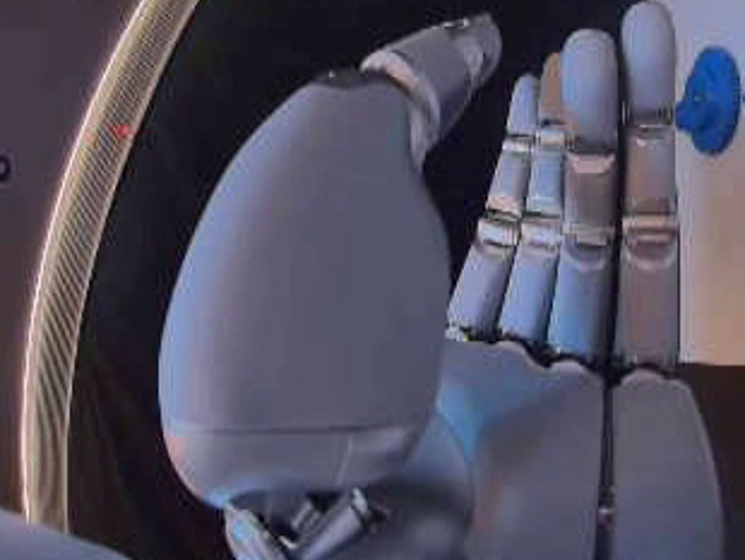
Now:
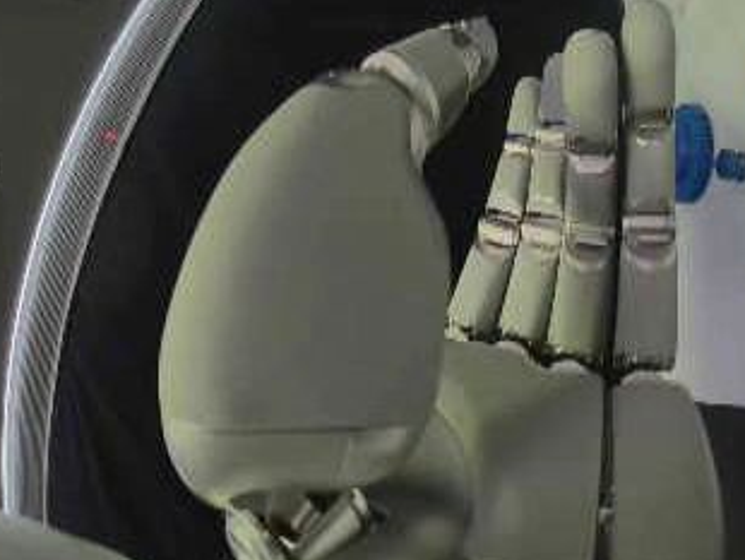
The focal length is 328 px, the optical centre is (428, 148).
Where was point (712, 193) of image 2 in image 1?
[743, 135]
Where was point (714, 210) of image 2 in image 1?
[744, 156]
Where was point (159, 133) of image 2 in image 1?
[168, 124]
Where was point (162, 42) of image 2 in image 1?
[168, 33]
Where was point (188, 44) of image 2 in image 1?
[194, 34]
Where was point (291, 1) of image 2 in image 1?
out of view
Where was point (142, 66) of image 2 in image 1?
[149, 59]
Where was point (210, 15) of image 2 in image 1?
[215, 4]
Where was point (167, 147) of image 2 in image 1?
[175, 138]
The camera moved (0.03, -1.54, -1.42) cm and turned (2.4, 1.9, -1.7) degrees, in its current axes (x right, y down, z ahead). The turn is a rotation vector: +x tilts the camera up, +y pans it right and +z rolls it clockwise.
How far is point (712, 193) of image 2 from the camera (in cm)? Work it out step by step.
In image 1: (743, 135)
Lens distortion: too large to triangulate
Depth by eye ≈ 16.1 cm
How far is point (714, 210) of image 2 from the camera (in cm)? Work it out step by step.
In image 1: (744, 156)
Lens distortion: too large to triangulate
Depth by eye ≈ 15.7 cm
